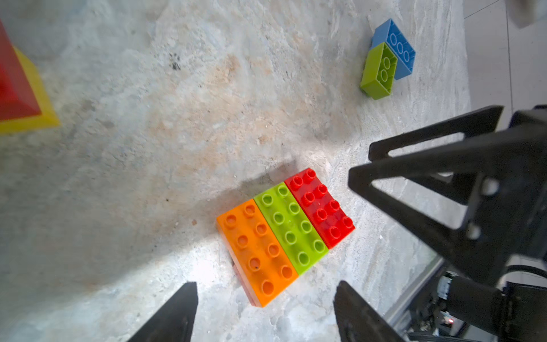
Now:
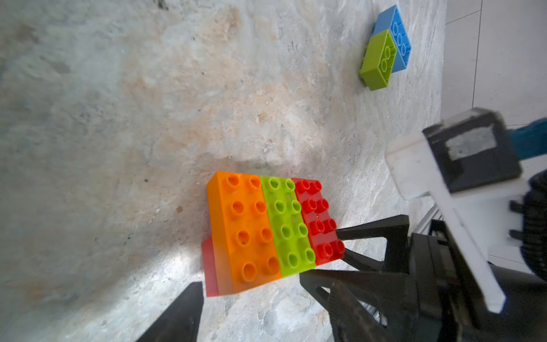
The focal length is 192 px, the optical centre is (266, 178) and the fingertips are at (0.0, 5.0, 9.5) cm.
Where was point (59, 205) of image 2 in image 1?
[107, 221]
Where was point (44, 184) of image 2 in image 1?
[98, 207]
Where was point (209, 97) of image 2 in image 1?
[214, 129]
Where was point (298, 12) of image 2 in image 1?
[291, 45]
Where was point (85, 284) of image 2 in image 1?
[124, 282]
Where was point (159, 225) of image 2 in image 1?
[178, 236]
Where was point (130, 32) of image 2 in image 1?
[153, 91]
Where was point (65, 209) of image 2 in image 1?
[111, 224]
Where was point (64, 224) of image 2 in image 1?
[110, 235]
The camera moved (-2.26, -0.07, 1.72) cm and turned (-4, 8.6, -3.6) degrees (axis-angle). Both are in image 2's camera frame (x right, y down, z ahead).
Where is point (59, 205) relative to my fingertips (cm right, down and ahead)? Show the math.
In image 1: (107, 221)
Lens distortion: small
Corrected for the turn = (107, 221) rotated by (4, -8.6, 3.6) degrees = (51, 200)
Shift in x = 51 - 59 = -8 px, too small to triangulate
Depth by eye ≈ 8.3 cm
Right of the camera = (x - centre x) · depth / focal length = (59 - 266) · 8.3 / 192 = -8.9 cm
Down from the camera = (y - centre y) · depth / focal length = (205 - 178) · 8.3 / 192 = 1.2 cm
From the fingertips = (right, down, depth) - fingertips = (-8.9, 1.2, 8.3) - (0.0, 5.0, 9.5) = (-8.9, -3.8, -1.2) cm
Between the fingers? no
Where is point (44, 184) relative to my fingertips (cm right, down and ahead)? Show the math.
In image 1: (98, 207)
Lens distortion: small
Corrected for the turn = (98, 207) rotated by (4, -8.6, 3.6) degrees = (39, 184)
Shift in x = 39 - 44 = -5 px, too small to triangulate
Depth by eye ≈ 8.1 cm
Right of the camera = (x - centre x) · depth / focal length = (44 - 266) · 8.1 / 192 = -9.4 cm
Down from the camera = (y - centre y) · depth / focal length = (184 - 178) · 8.1 / 192 = 0.3 cm
From the fingertips = (right, down, depth) - fingertips = (-9.4, 0.3, 8.1) - (0.0, 5.0, 9.5) = (-9.4, -4.7, -1.4) cm
Between the fingers? no
